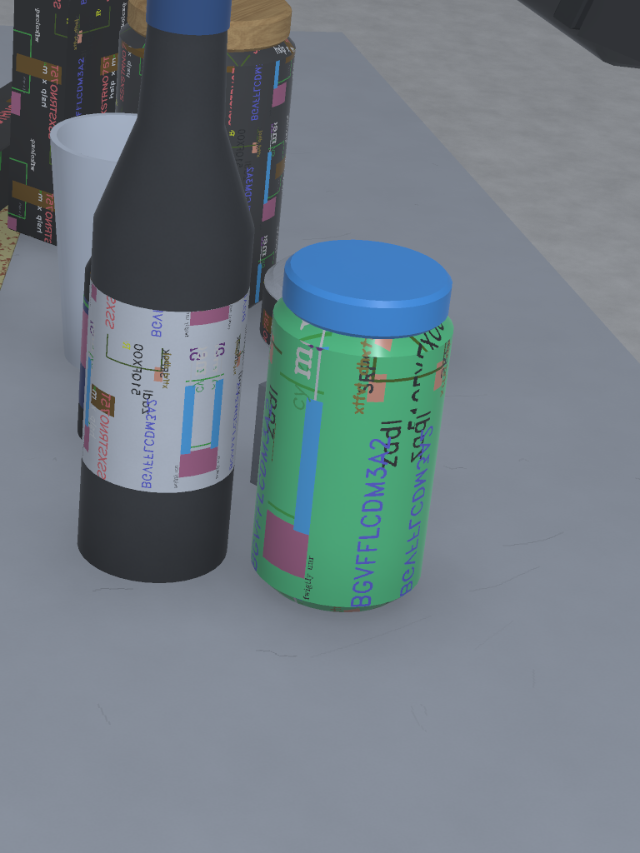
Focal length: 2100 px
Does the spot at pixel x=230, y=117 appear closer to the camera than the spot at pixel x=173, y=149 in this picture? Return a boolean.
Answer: false
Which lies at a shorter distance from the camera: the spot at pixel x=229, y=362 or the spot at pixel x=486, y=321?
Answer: The closer one is the spot at pixel x=229, y=362.
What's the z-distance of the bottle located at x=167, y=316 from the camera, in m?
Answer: About 0.766 m from the camera.
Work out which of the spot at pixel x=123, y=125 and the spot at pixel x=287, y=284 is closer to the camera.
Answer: The closer one is the spot at pixel x=287, y=284.
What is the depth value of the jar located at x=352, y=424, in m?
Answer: 0.767 m.
